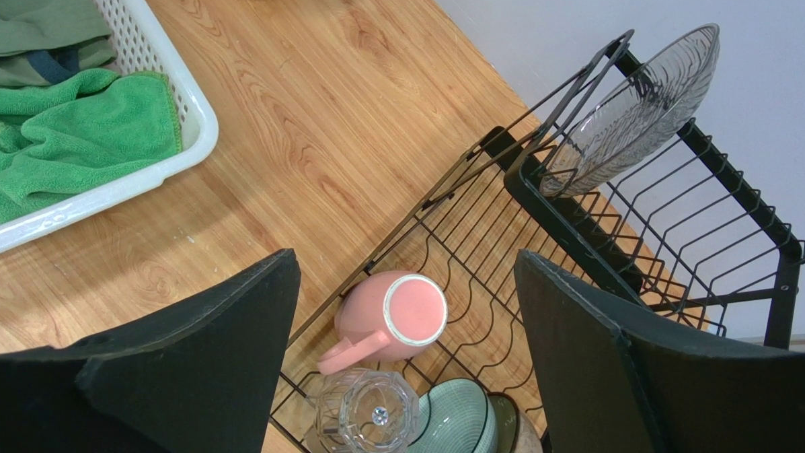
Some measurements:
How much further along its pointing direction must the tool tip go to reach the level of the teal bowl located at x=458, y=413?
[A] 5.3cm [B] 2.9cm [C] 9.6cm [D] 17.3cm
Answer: B
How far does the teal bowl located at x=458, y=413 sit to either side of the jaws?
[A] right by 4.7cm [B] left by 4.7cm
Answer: A
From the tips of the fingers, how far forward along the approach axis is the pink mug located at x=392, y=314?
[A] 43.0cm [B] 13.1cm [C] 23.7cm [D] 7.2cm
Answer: D
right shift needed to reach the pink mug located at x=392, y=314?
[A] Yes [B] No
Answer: B
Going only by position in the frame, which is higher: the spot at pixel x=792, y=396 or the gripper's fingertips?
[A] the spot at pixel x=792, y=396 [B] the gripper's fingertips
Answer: B
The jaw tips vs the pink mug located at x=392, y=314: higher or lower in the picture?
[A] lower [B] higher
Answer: B
